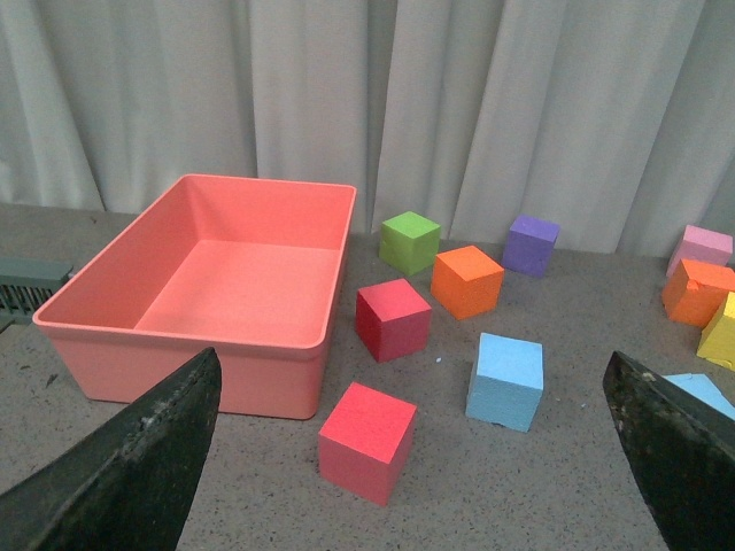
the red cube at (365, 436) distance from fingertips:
260 mm.
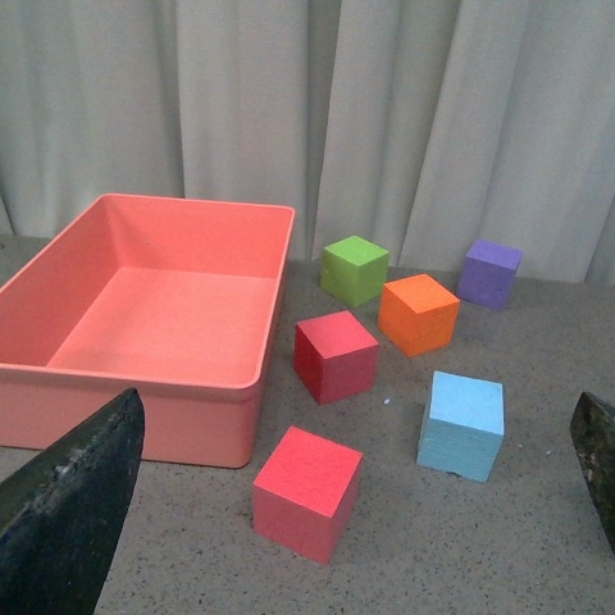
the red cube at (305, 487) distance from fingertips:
260 mm.
